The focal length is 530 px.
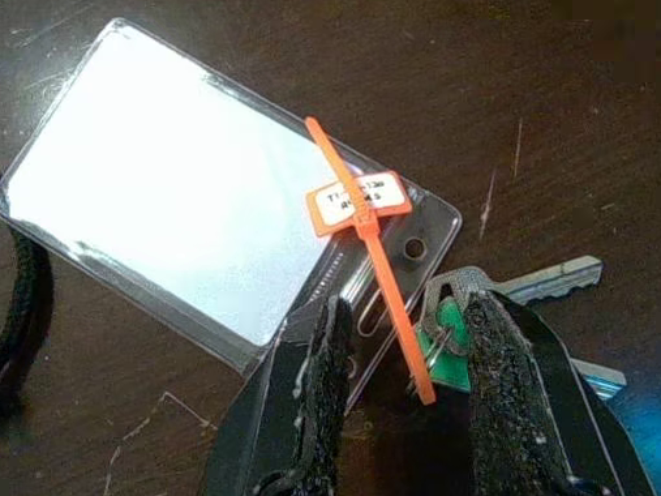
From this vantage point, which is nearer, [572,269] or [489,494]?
[489,494]

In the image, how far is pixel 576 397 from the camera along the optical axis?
2.85 inches

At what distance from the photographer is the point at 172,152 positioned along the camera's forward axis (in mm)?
134

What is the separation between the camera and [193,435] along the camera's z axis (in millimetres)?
127

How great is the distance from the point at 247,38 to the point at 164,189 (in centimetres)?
4.4

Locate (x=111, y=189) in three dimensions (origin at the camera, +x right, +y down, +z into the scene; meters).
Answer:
(-0.054, -0.014, 0.134)

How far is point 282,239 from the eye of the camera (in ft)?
0.422

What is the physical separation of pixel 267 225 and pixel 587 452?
0.086 meters

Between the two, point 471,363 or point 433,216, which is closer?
point 471,363

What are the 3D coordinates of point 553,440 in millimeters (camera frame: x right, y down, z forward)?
(28, 25, 67)

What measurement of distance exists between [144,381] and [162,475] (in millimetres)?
23

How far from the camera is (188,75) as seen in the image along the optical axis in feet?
0.445

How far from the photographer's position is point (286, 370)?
0.080 m

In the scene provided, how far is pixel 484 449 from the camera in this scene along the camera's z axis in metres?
0.082

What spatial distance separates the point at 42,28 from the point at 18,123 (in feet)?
0.087

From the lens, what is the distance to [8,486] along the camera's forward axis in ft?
0.431

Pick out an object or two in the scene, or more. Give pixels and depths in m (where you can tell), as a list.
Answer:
- clear card holder (187, 191)
- orange tag (364, 205): 0.119 m

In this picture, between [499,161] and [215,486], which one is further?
[499,161]
